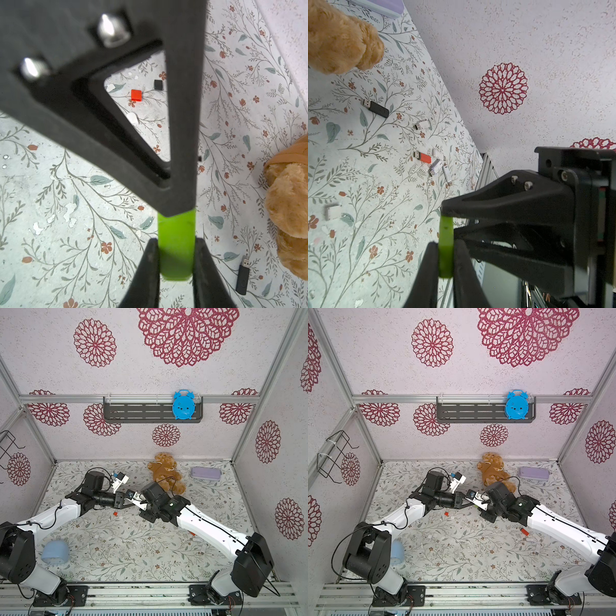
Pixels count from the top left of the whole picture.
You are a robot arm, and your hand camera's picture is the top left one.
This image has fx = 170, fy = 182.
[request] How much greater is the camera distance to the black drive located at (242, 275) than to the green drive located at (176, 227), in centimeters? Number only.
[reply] 19.7
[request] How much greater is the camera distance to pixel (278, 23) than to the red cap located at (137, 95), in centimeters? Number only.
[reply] 9.7
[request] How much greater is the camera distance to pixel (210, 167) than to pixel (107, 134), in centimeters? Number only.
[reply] 24.2
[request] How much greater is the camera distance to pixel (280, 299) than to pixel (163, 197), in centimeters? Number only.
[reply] 22.3
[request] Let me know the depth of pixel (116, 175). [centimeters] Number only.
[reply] 6.7
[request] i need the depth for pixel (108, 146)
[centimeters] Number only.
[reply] 6.3
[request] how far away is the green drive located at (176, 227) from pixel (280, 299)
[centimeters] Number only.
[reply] 37.9
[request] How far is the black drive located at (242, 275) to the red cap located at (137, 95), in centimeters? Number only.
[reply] 33.8
